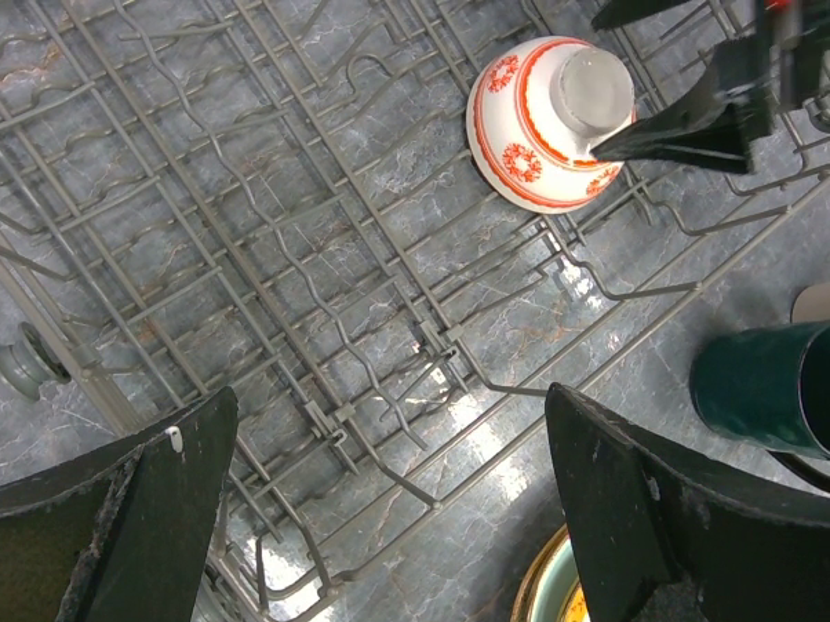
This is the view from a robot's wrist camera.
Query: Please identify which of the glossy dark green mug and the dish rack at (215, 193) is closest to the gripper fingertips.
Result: the dish rack
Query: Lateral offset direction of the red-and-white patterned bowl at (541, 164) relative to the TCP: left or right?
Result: right
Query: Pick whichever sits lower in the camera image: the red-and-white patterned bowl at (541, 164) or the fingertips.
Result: the fingertips
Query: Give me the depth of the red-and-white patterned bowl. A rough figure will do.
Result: ~323 millimeters
